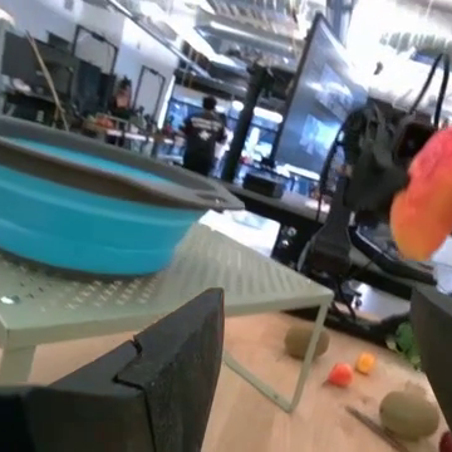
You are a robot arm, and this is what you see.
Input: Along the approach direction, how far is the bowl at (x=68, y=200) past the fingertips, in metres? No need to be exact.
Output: 0.13 m forward.
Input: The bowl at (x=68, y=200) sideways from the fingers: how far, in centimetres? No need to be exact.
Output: 13 cm left or so.
